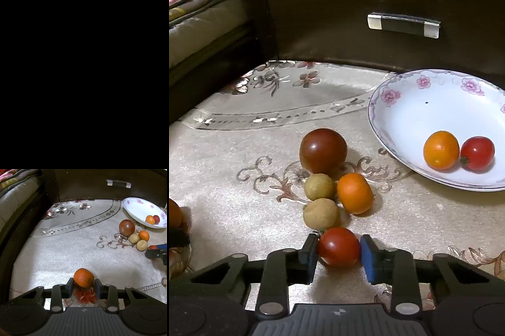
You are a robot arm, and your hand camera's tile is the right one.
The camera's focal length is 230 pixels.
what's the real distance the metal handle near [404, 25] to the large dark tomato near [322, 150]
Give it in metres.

0.189

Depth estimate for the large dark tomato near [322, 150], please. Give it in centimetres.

18.8

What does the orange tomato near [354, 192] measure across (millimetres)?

25

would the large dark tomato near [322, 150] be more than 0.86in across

yes

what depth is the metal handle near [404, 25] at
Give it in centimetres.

22.4

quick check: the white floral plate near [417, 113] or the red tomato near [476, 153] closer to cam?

red tomato

